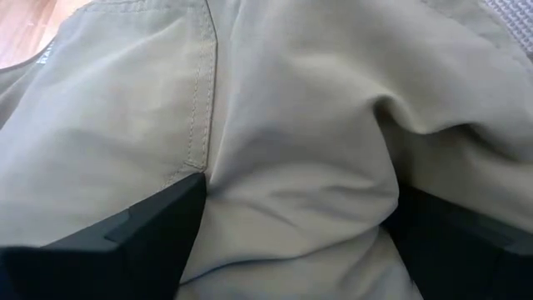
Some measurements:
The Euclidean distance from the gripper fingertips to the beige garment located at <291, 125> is 3.7 centimeters.
